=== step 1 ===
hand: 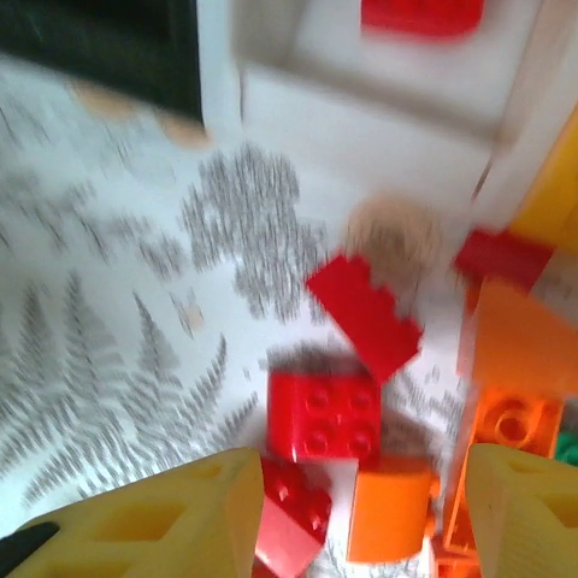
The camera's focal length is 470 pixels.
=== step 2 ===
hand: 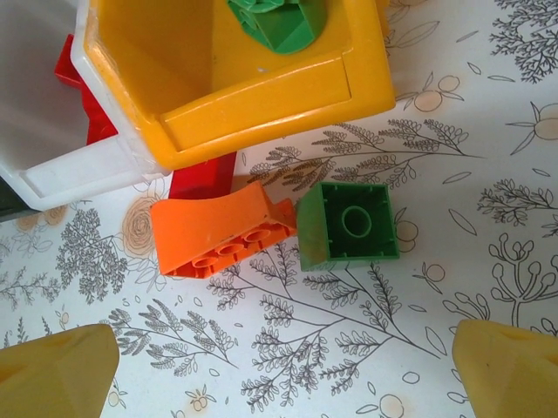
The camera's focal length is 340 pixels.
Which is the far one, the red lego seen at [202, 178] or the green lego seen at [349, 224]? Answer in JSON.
{"result": "red lego"}

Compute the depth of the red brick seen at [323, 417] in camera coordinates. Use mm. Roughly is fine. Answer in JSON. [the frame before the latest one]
{"result_mm": 179}

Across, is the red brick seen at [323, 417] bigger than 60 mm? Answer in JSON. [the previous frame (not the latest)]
{"result": false}

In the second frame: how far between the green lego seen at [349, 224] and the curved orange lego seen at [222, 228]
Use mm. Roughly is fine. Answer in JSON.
{"result_mm": 54}

